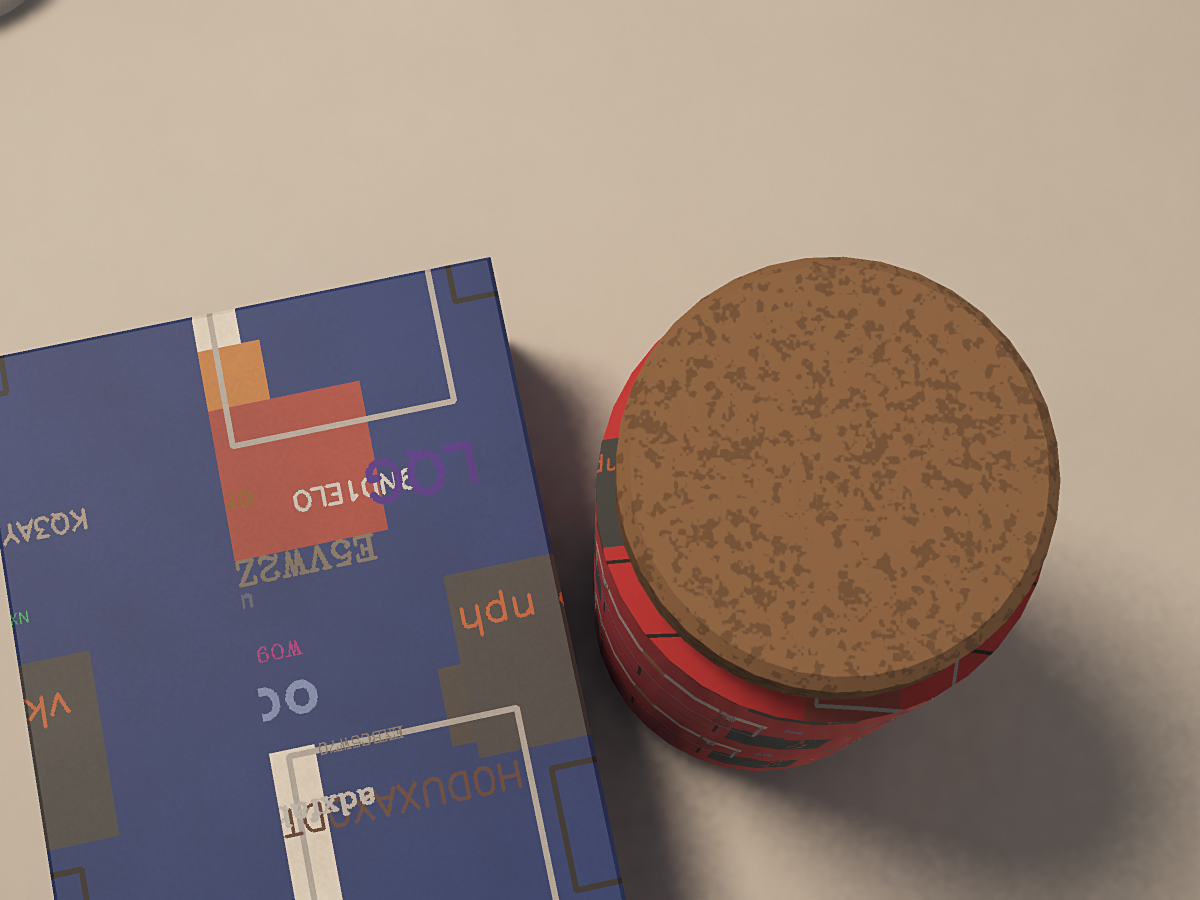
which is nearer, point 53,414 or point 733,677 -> point 733,677
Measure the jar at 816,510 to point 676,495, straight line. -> 0.020 m
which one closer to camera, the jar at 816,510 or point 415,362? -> the jar at 816,510
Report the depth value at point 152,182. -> 0.462 m
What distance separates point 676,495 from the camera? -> 0.293 m
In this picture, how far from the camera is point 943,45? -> 0.470 m
